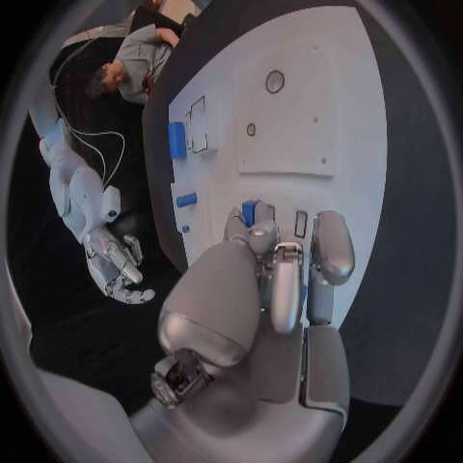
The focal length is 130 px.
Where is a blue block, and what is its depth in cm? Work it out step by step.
Pixel: (177, 147)
Endpoints: (175, 122), (178, 158)
Size in pixels = sqrt((178 - 175)^2 + (158 - 122)^2) = 36 px
Real size ≈ 5.9 cm
Depth = focal length * real size / size in pixels = 130 * 5.9 / 36 = 21.3 cm
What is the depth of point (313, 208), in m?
0.114
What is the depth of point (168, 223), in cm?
37.5
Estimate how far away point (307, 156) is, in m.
0.103
